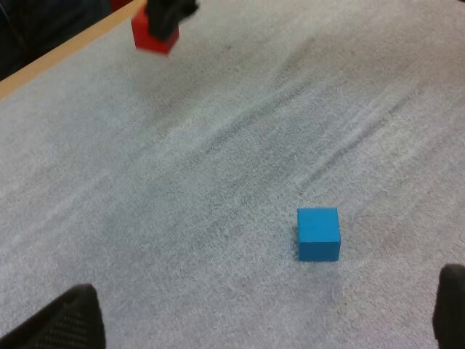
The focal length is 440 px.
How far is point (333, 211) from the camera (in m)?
0.41
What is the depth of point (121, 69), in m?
0.64
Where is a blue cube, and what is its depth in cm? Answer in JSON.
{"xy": [319, 233], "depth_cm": 39.9}
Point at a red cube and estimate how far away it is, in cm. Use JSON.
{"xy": [146, 39], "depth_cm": 49.9}
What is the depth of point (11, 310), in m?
0.45
